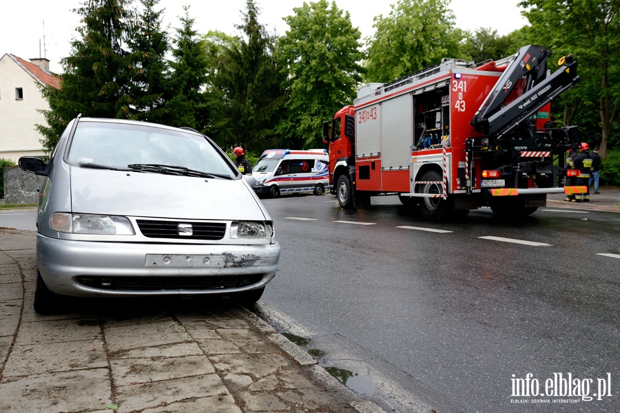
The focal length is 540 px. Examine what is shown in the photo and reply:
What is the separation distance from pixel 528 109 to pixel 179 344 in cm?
929

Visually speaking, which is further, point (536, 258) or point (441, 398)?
point (536, 258)

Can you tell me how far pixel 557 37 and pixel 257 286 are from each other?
20.3m

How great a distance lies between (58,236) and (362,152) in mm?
11792

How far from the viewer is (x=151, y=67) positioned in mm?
32312

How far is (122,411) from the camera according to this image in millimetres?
2562

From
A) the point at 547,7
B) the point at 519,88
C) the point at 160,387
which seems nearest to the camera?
the point at 160,387

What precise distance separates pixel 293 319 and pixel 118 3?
1254 inches

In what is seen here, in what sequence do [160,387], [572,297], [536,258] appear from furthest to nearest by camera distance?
1. [536,258]
2. [572,297]
3. [160,387]

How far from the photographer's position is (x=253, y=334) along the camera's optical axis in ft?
13.0

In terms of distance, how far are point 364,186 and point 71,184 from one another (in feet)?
37.4

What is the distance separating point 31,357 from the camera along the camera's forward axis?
326 cm

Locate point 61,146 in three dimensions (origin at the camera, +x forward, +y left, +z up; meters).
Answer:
(4.90, 2.26, 0.55)

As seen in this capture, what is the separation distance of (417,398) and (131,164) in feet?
10.4

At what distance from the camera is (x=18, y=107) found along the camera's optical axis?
45844 millimetres

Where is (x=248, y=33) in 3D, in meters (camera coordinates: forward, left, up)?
(45.22, 5.16, 14.51)

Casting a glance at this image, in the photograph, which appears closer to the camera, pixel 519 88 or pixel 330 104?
pixel 519 88

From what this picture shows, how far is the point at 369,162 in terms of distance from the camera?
1453cm

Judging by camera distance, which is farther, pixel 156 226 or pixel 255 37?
pixel 255 37

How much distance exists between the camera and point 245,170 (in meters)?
14.0

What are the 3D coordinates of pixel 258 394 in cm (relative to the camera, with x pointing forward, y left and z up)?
(285, 27, -99)

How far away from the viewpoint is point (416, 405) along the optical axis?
2943mm

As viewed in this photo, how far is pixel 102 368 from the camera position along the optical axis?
3111 mm
